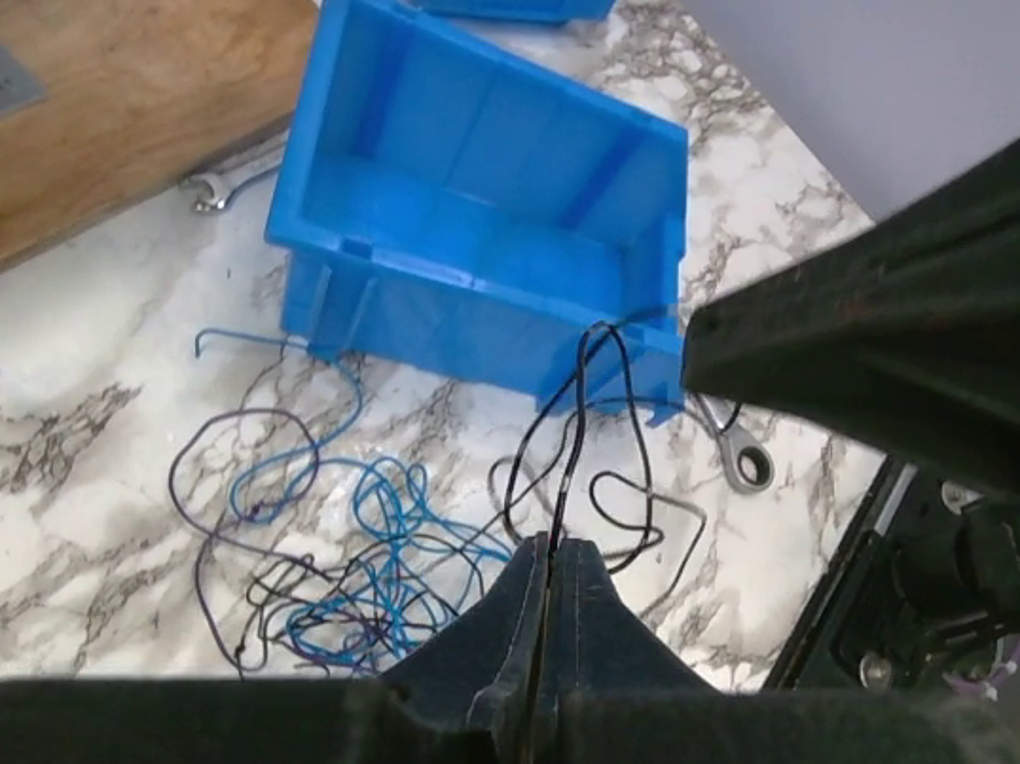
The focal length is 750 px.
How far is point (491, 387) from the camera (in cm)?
45.1
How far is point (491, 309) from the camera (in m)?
0.358
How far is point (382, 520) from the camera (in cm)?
39.8
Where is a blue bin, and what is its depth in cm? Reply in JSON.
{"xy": [476, 207], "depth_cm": 48.1}
